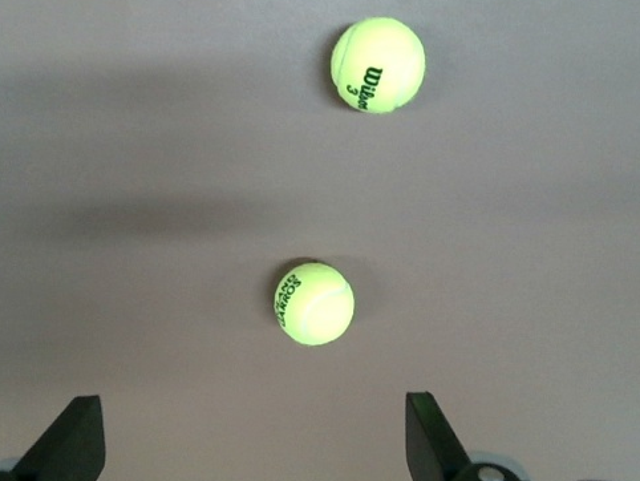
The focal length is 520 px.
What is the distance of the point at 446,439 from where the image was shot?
125 millimetres

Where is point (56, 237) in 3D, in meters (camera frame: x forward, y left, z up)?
(0.419, 0.222, 0.003)

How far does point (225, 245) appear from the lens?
442mm

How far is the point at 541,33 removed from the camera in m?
0.41

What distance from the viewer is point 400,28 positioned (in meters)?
0.35

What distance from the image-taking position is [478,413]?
1.785ft

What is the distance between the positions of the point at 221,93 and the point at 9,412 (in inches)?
14.18

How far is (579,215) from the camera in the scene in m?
0.47

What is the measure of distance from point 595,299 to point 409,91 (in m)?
0.30

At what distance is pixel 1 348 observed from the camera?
44.8 cm

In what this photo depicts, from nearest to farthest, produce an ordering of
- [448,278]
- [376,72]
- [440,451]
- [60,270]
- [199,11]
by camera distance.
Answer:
[440,451], [376,72], [199,11], [60,270], [448,278]

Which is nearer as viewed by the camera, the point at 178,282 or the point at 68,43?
the point at 68,43

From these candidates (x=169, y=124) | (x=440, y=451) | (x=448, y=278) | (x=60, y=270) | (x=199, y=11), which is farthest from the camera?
(x=448, y=278)

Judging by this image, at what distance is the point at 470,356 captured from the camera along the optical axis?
51.7 cm

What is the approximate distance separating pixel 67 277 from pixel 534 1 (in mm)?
445

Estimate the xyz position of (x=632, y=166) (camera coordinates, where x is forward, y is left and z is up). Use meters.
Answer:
(0.465, -0.275, 0.065)

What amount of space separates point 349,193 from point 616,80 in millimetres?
240

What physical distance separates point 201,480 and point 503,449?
1.049 feet

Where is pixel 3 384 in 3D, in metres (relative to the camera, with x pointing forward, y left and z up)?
(0.462, 0.293, -0.134)

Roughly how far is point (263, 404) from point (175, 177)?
0.24 meters

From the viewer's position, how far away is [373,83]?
0.35 meters

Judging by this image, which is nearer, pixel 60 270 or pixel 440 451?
pixel 440 451

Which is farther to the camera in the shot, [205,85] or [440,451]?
[205,85]
